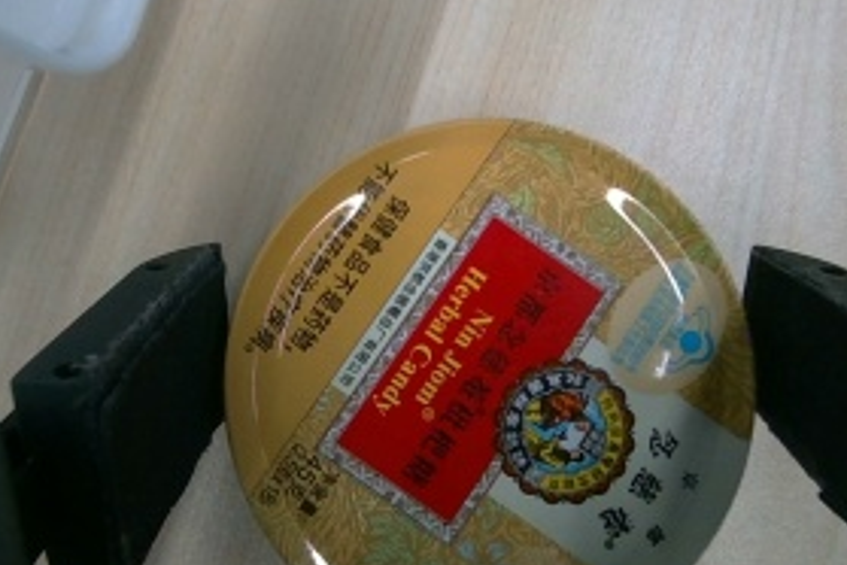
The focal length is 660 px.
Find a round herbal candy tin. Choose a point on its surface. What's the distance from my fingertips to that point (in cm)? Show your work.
Where the fingertips would meet: at (481, 284), depth ≈ 11.4 cm
Round herbal candy tin: at (490, 353), depth ≈ 8.7 cm
Ahead = object depth - fingertip depth = 8.7 - 11.4 = -2.7 cm
Right of the fingertips ≈ -0.1 cm
Down from the fingertips ≈ 0.7 cm
Distance = √(ahead² + right² + down²) = √((-2.7)² + (-0.1)² + 0.7²) = 2.8 cm
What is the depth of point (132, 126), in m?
0.112
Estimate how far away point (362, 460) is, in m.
0.074
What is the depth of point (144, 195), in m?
0.111
